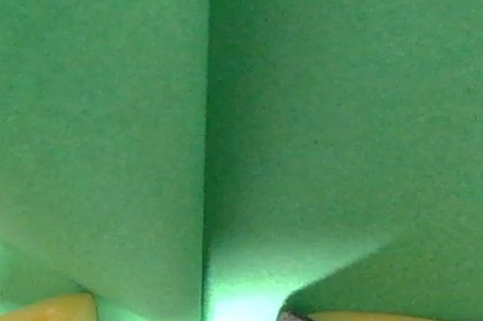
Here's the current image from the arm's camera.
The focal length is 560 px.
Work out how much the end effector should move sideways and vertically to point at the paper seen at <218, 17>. Translate 0 millimeters right and 52 millimeters up.
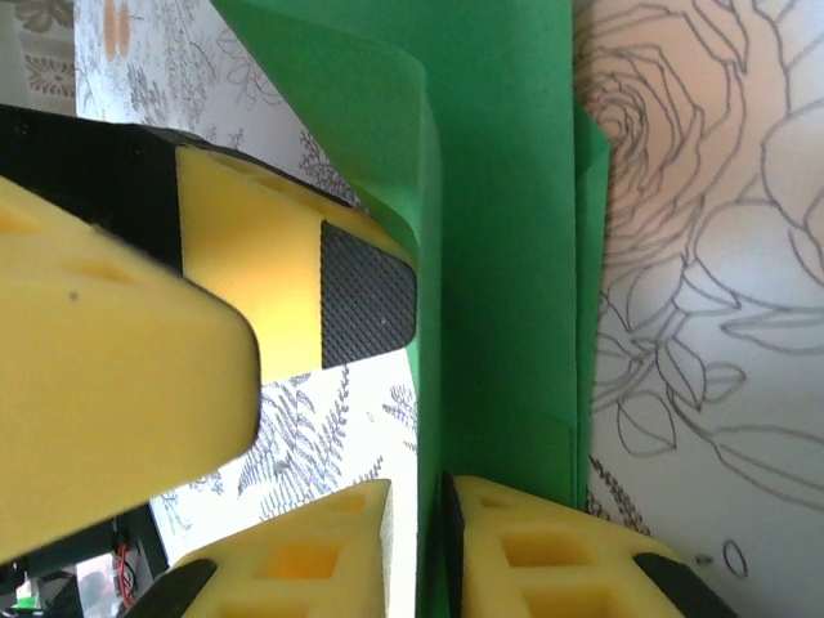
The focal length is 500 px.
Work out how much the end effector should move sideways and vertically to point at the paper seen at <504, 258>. Translate 14 millimeters right and 43 millimeters up.
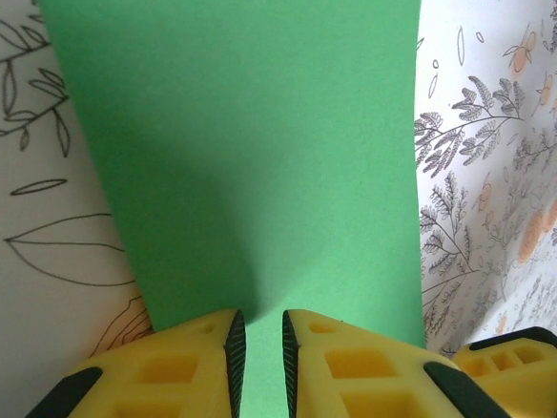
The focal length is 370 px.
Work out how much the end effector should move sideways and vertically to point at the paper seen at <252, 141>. Translate 2 millimeters left and 46 millimeters up.
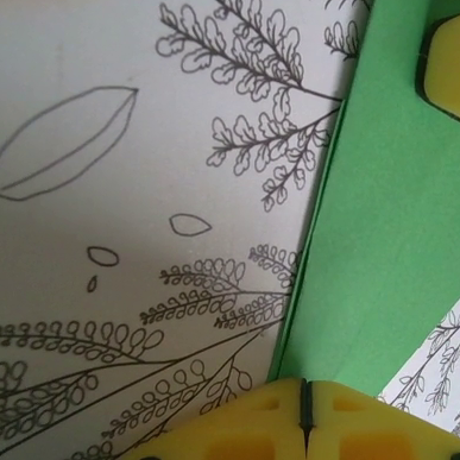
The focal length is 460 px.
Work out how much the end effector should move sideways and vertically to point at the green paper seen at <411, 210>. Translate 25 millimeters right and 30 millimeters up.
